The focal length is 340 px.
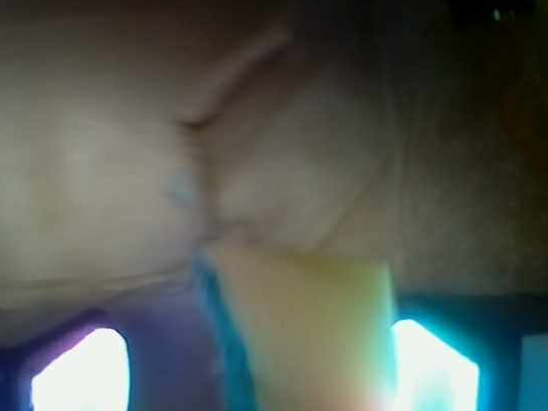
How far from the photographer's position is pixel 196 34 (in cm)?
7.6

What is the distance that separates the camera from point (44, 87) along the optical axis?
0.070 metres

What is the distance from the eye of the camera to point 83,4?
0.071m

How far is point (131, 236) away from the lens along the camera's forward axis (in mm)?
74

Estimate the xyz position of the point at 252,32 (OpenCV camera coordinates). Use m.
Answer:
(-0.005, -0.041, 0.078)

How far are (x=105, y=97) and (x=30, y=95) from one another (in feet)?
0.057

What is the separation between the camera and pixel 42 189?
69mm

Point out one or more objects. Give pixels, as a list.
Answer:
- yellow sponge (307, 348)

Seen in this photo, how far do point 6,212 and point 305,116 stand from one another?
0.239ft

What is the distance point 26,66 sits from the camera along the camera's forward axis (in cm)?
6.9

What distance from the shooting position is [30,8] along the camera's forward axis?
6.9cm

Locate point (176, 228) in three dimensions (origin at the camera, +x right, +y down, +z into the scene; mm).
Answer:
(-23, 5, 77)

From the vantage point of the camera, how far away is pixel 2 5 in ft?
0.221
